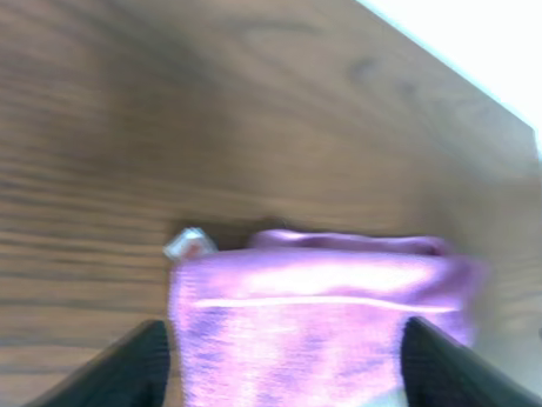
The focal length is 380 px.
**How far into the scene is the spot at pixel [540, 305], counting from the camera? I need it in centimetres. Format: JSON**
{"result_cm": 58.5}

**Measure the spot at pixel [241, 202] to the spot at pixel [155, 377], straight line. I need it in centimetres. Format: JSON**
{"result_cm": 17.3}

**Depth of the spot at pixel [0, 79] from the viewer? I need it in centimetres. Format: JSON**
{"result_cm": 18.0}

